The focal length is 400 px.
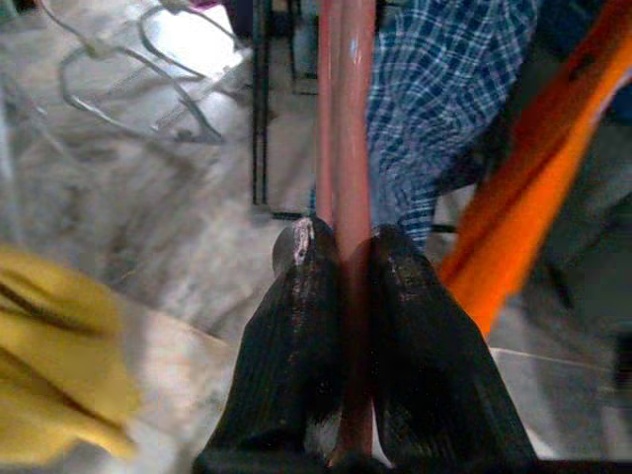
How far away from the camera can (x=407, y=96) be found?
352 mm

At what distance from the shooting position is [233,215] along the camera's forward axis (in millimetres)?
1042

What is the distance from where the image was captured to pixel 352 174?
92mm

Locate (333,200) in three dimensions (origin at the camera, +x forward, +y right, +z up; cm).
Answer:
(9.4, 0.4, 0.7)

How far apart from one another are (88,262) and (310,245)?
1.009 m

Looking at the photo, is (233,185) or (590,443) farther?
(233,185)

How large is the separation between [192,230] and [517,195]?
31.64 inches

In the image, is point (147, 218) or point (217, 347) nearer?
point (217, 347)

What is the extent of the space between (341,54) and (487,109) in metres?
0.314

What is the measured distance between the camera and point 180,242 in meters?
0.980

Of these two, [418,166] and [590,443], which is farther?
[590,443]

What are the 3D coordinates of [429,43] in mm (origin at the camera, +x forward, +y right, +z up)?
(324, 93, 155)

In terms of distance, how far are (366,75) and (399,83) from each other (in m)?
0.268

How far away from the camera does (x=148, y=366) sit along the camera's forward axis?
0.786 metres

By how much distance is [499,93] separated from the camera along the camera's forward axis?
356mm

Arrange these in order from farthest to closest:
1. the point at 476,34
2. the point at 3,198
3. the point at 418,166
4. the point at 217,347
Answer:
the point at 217,347
the point at 3,198
the point at 418,166
the point at 476,34

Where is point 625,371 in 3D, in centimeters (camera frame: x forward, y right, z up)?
(80.3, 63.0, -28.2)

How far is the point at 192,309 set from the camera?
2.843 feet

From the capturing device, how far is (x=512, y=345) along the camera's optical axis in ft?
2.791

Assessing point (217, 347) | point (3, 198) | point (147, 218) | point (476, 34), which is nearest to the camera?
point (476, 34)

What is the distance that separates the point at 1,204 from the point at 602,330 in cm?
113.9

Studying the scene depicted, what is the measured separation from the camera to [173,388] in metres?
0.761

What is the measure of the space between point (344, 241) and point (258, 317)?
0.030 m
